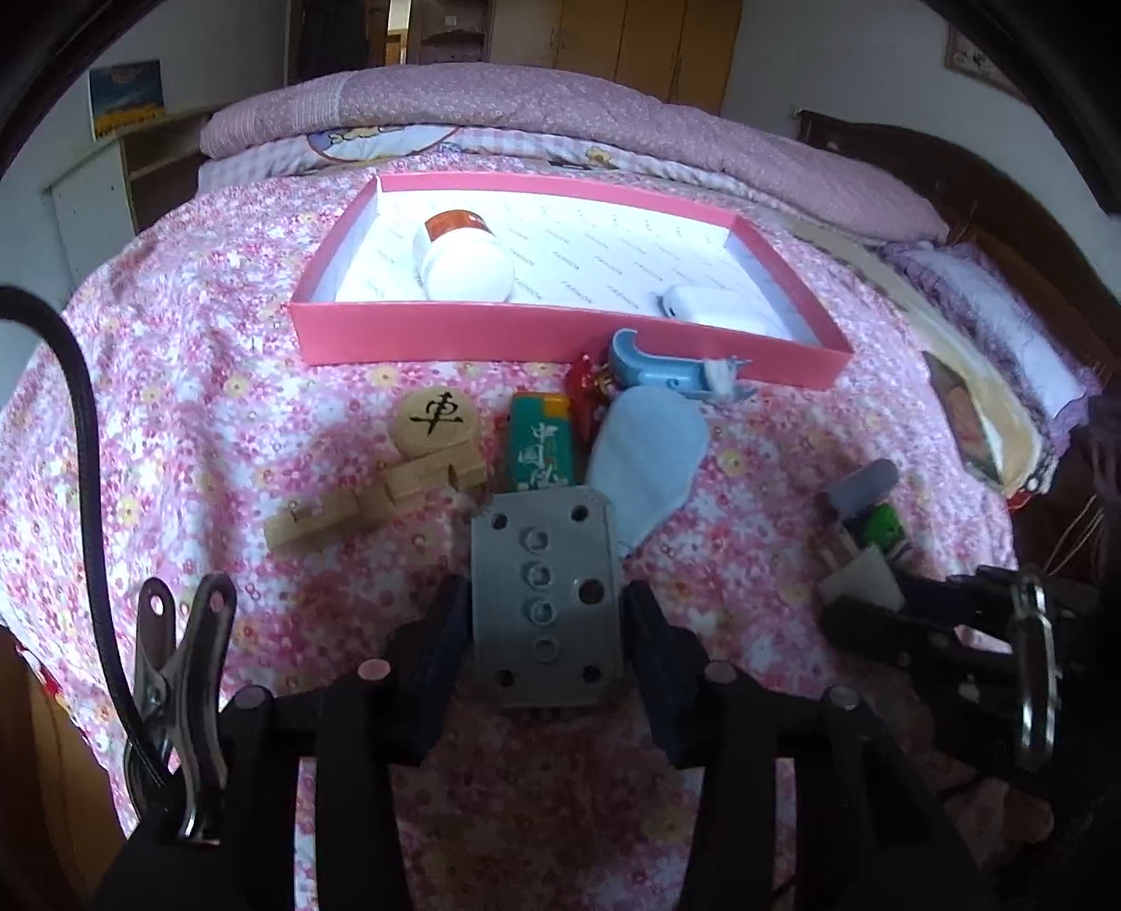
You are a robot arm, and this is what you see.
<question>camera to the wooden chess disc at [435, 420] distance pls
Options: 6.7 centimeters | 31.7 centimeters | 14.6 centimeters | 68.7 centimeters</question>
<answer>14.6 centimeters</answer>
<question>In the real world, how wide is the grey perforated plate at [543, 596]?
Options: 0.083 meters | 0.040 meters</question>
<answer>0.040 meters</answer>
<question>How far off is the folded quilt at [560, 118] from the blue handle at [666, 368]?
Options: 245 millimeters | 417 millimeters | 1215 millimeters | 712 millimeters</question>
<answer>712 millimeters</answer>
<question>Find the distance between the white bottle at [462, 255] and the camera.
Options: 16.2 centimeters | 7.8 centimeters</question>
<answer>16.2 centimeters</answer>
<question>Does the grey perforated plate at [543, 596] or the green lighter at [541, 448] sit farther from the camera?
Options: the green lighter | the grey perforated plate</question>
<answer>the green lighter</answer>
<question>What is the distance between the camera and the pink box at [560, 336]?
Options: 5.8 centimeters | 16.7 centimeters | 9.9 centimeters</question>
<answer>16.7 centimeters</answer>
